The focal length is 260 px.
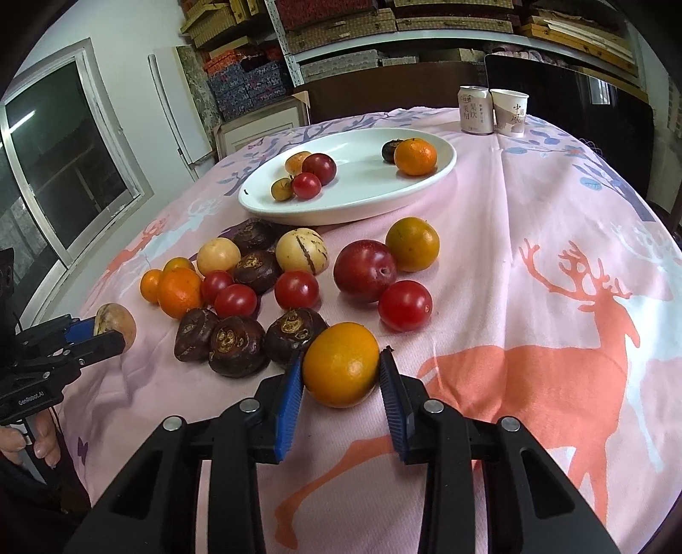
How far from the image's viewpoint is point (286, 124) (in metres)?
1.145

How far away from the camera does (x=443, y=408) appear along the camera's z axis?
76mm

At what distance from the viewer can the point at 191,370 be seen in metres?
0.163

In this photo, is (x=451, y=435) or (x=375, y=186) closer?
(x=451, y=435)

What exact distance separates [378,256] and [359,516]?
0.447 ft

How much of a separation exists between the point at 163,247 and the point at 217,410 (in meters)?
0.307

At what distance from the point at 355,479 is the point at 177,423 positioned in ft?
0.249

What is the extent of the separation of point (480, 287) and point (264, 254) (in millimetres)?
164

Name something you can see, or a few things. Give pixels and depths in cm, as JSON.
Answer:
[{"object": "orange", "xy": [341, 365], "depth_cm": 10.8}, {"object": "white plate", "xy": [362, 205], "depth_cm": 19.3}]

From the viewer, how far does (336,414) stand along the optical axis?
0.397ft

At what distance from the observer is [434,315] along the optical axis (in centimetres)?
14.8

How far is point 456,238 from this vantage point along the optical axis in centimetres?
19.3

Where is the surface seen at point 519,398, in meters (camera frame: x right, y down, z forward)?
(0.084, 0.051, 0.096)

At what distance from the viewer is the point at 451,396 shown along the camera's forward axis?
0.369 ft

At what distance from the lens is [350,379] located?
0.352 feet

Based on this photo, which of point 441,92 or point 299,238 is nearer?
point 299,238

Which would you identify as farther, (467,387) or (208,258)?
(208,258)

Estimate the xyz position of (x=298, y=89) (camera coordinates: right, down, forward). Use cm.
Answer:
(-23.1, -103.5, 104.8)
